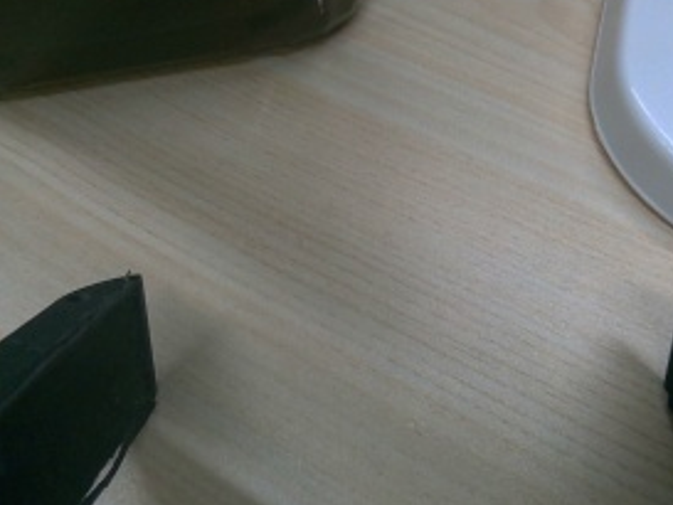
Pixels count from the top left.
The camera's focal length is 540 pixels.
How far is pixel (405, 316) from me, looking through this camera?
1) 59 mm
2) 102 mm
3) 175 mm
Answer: 2
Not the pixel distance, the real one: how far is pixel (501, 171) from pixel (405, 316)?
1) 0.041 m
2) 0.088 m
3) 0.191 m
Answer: 1
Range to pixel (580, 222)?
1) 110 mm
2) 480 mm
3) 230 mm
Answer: 1
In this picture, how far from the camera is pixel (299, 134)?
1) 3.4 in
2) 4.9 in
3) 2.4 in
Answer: 2
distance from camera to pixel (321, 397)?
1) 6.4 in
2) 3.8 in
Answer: 2
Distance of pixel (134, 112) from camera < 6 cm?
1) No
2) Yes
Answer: 1
